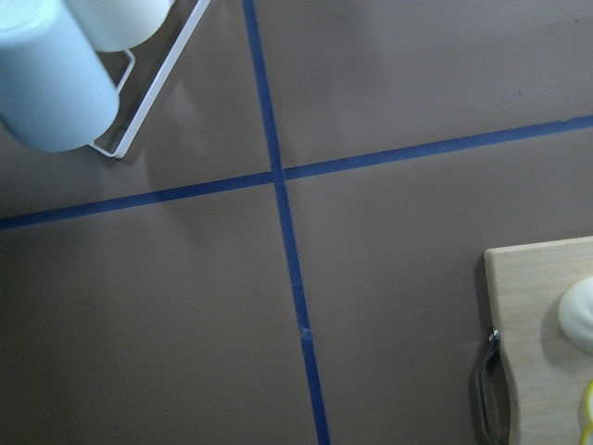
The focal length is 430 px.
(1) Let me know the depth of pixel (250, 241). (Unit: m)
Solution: 0.367
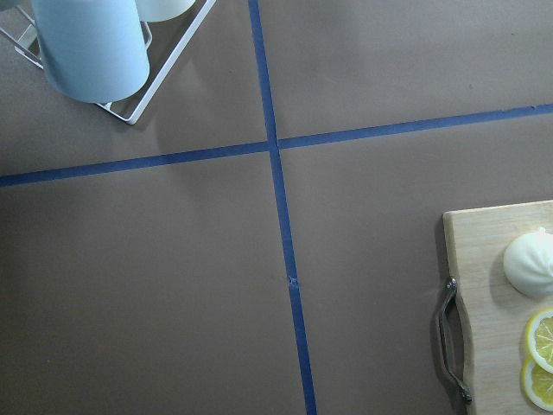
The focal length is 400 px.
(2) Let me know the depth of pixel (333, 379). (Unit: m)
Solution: 0.381
